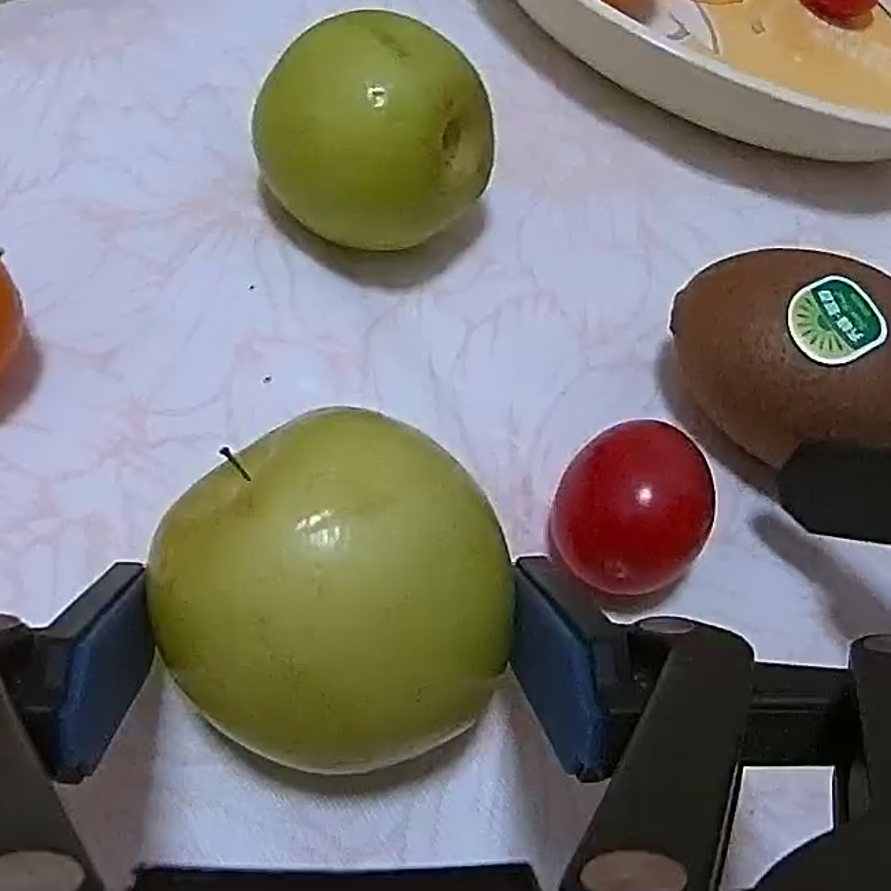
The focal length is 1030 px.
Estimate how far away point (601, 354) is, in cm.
22.3
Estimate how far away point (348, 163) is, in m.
0.203
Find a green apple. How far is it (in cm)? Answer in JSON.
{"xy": [329, 581], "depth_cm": 12.6}
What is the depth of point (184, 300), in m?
0.217
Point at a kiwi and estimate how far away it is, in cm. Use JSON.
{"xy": [794, 346], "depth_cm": 18.6}
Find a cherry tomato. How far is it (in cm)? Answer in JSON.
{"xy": [633, 501], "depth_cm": 17.1}
